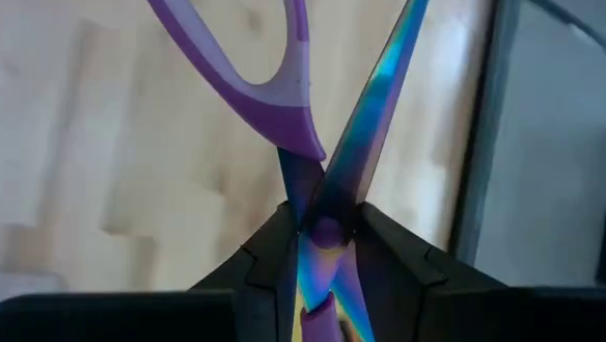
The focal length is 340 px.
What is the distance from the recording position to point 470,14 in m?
0.401

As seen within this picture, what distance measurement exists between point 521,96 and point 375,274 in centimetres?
44.7

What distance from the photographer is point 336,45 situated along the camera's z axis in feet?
1.088

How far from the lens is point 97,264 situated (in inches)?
10.19

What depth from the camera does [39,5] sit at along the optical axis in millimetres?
234

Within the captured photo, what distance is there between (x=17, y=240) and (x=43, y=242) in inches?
0.60

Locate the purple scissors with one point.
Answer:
(318,136)

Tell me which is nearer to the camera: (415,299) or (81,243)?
(415,299)

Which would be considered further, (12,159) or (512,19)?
(512,19)

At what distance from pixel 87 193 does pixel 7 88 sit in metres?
0.088

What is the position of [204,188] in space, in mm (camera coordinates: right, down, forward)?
(-83, 15, 289)

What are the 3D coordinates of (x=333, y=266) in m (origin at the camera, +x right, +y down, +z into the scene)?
(0.009, 0.027, 0.097)

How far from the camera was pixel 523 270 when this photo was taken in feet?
1.498

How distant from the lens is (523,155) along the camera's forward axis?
1.441 ft

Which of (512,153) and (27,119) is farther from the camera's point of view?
(512,153)

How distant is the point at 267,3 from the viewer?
300 mm

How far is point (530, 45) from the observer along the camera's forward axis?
1.431ft

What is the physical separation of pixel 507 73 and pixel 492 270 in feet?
0.805
